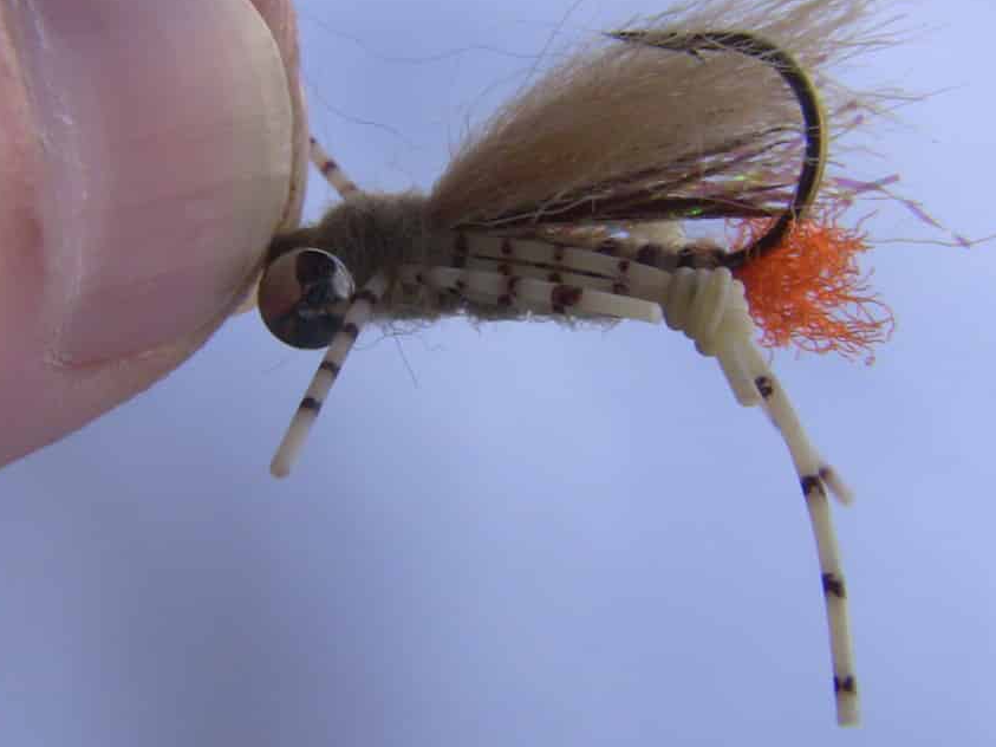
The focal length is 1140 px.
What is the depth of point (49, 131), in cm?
3.1
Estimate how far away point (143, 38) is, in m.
0.034
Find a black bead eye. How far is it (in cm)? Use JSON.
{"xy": [304, 298], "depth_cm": 4.1}
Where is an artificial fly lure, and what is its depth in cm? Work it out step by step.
Position in the image: (639, 214)
Edge pixels: (265, 313), (879, 104)
Size in pixels = √((879 - 265)² + (313 - 104)²) = 649 px
True size ≈ 2.3 cm
Distance = focal length × true size / size in pixels = 1140 × 2.3 / 649 = 4.0 cm
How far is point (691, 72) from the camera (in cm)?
4.0
